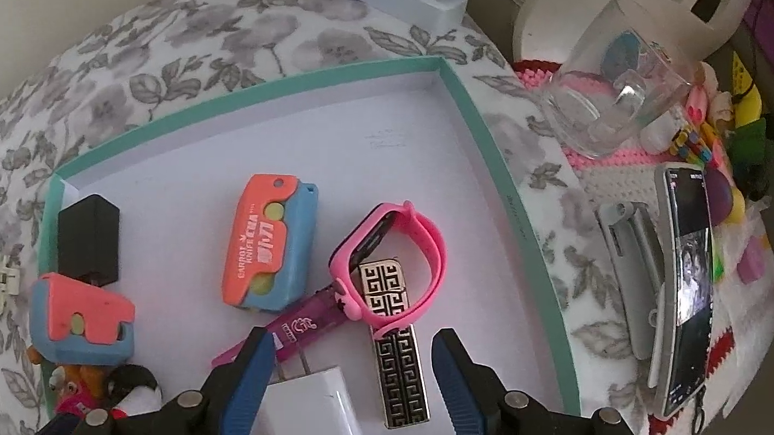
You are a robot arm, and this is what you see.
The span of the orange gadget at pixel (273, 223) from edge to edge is four centimetres.
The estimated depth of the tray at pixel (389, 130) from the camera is twenty centimetres.
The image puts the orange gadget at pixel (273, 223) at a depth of sixteen centimetres.
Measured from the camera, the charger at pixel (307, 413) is thirteen centimetres away.
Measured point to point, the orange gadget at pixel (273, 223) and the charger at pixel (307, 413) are nine centimetres apart.
